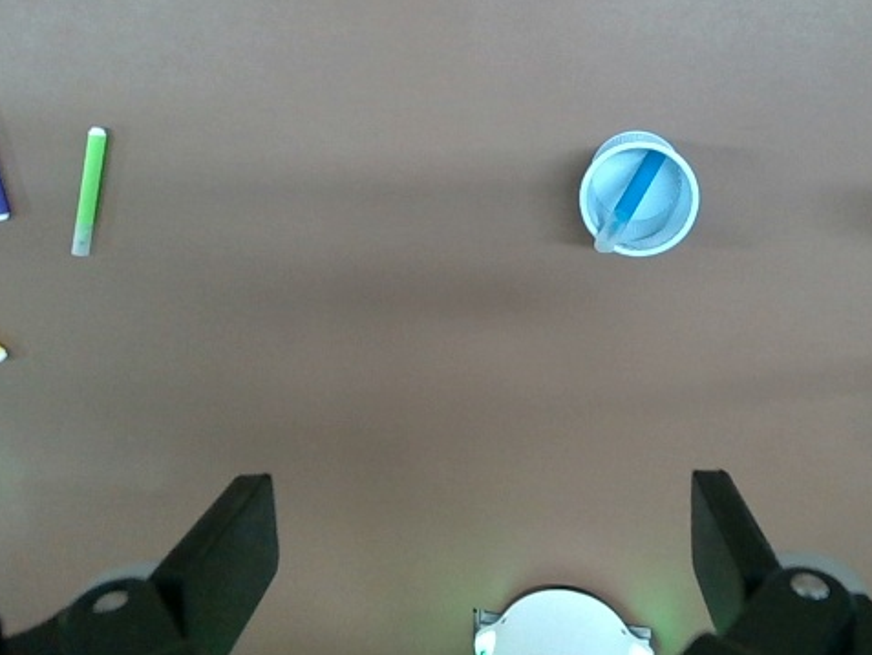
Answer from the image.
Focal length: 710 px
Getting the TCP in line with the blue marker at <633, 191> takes 9.8 cm right and 4.0 cm up.
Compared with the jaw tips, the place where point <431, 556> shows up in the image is lower.
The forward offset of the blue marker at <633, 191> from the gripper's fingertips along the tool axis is 41.6 cm.
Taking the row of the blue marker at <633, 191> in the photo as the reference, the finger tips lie below it.
